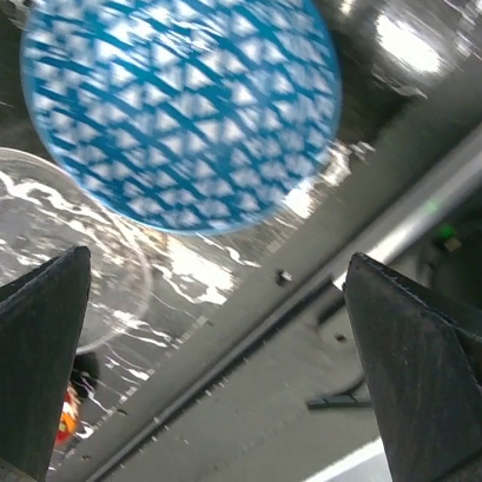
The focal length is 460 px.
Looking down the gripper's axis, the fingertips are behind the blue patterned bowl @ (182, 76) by 10 cm.
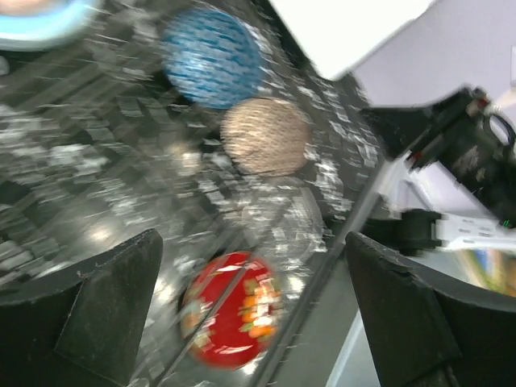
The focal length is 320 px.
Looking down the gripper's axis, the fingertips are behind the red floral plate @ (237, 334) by 6 cm.
